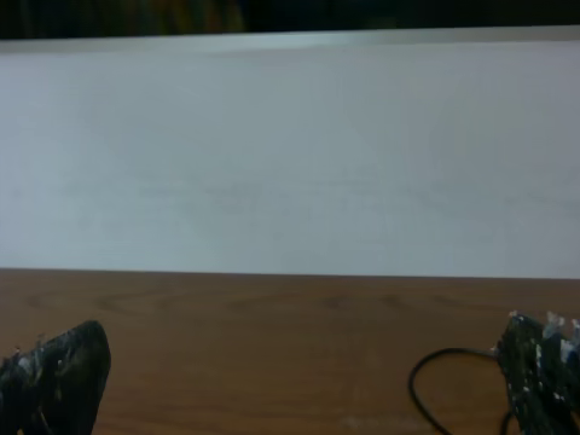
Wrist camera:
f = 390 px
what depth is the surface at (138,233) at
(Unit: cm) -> Maybe 66.0 cm.
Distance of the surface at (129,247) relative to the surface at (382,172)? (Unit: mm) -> Roughly 436 mm.
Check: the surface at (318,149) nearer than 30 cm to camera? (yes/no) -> No
